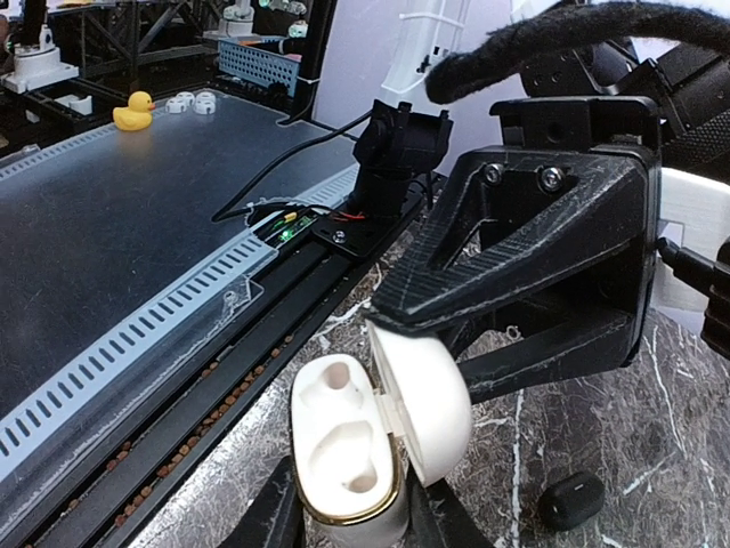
Question: What depth would a depth sensor at the camera report for point [272, 225]?
Answer: 42 cm

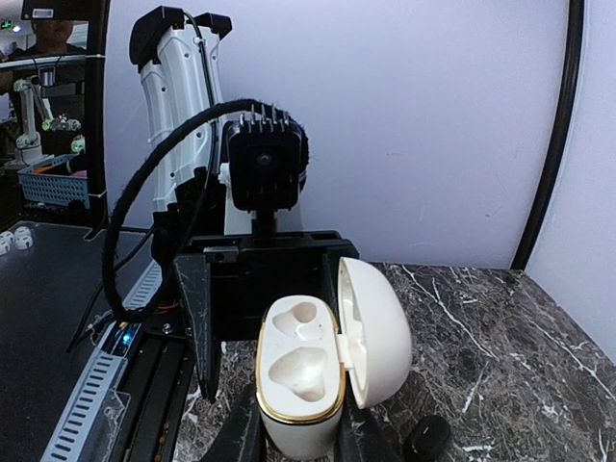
Question: What depth would a depth sensor at the camera report for point [269, 69]?
Answer: 55 cm

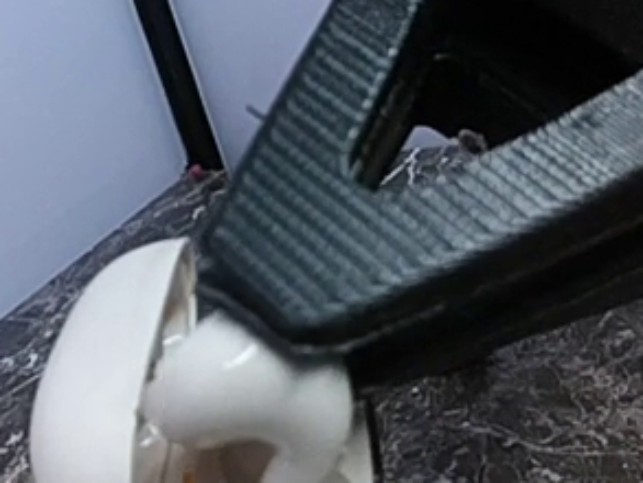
Question: What depth would a depth sensor at the camera report for point [554, 416]?
Answer: 36 cm

